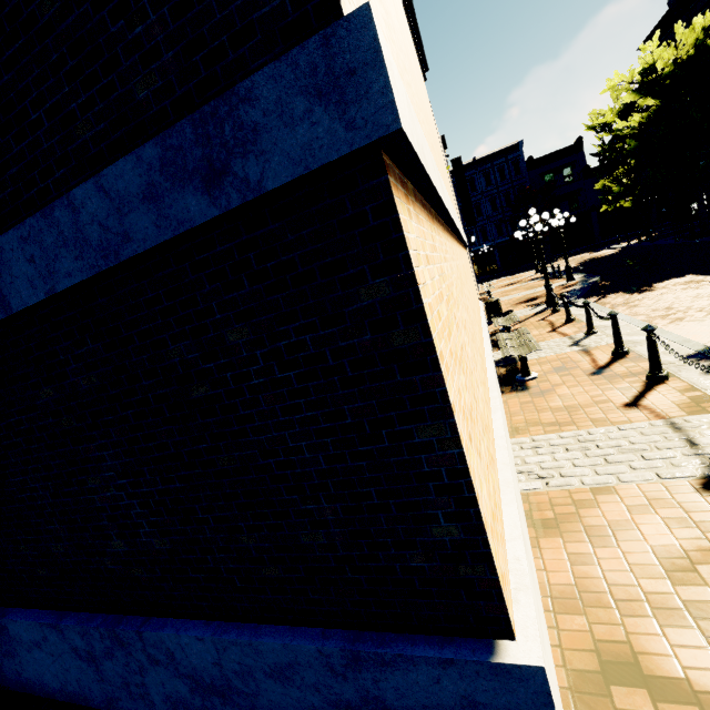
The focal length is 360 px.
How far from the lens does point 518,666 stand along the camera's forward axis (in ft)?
5.24

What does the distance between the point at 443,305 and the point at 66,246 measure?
2012 mm

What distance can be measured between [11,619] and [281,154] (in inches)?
175

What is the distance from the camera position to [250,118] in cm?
135

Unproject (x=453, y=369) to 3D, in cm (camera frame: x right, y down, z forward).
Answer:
(50, 8, 181)

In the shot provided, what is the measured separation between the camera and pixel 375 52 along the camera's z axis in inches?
45.9

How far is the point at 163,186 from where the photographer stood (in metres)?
1.54

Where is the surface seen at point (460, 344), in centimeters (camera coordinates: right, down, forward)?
(76, -8, 254)

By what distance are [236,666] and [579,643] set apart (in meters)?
2.26

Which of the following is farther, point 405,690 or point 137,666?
point 137,666

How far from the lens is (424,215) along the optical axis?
2.23 m

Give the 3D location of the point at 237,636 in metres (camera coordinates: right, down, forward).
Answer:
(-0.73, 1.75, 2.20)

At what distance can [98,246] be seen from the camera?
1.74m

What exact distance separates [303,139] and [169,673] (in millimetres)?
3483

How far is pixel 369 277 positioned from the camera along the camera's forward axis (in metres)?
1.47

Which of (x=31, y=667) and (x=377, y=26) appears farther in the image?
(x=31, y=667)

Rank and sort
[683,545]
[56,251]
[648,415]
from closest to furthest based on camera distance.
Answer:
[56,251], [683,545], [648,415]

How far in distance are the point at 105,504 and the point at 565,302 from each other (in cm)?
1160

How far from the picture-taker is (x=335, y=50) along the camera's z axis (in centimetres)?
120

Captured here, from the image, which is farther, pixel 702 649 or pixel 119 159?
pixel 702 649

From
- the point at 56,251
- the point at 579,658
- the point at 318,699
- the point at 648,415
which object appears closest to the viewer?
the point at 56,251

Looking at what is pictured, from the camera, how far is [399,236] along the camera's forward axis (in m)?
1.39

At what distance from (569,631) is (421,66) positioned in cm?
1559
